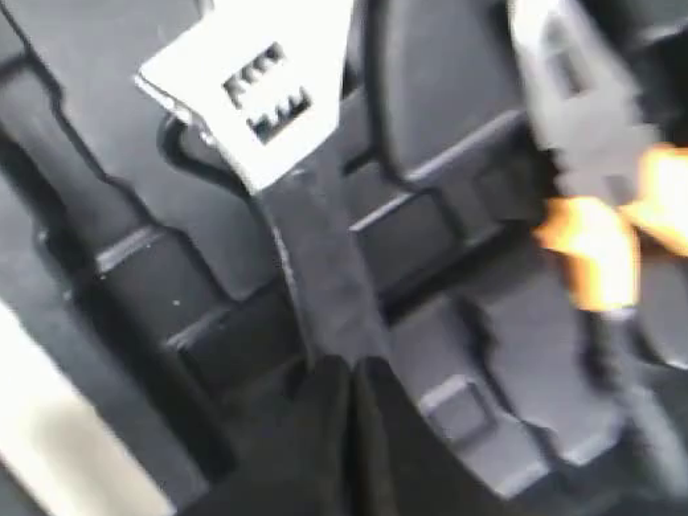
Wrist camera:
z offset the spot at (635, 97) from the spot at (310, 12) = 27 mm
